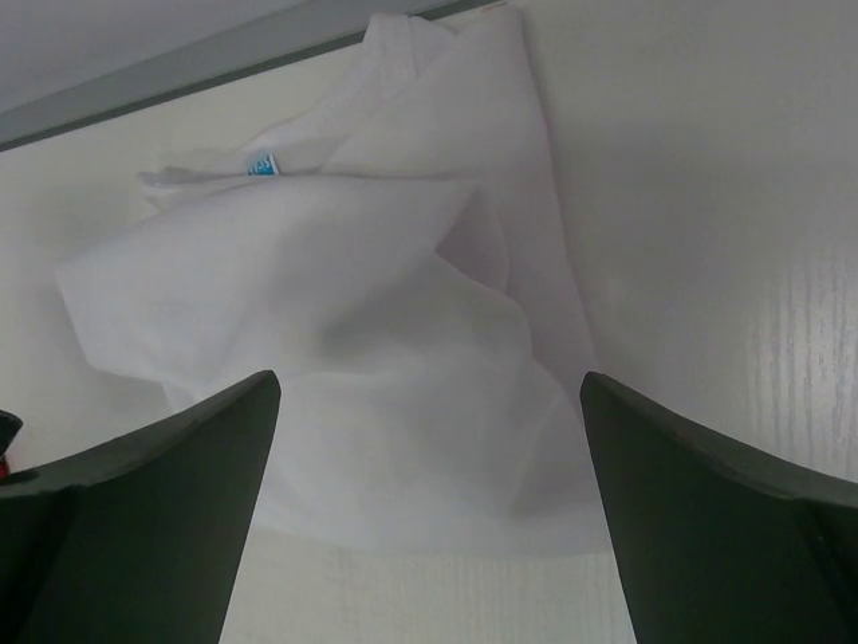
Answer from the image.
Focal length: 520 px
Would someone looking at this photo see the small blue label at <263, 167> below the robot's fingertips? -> No.
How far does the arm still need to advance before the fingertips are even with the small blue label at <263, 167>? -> 156 mm more.
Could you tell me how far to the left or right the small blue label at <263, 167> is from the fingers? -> 86 mm to the left, approximately.
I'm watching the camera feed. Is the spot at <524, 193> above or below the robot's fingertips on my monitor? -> In the image, the spot at <524, 193> is above the robot's fingertips.
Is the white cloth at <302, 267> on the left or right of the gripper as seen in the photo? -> Confirmed: left.
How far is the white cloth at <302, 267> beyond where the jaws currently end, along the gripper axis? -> It's 71 mm.
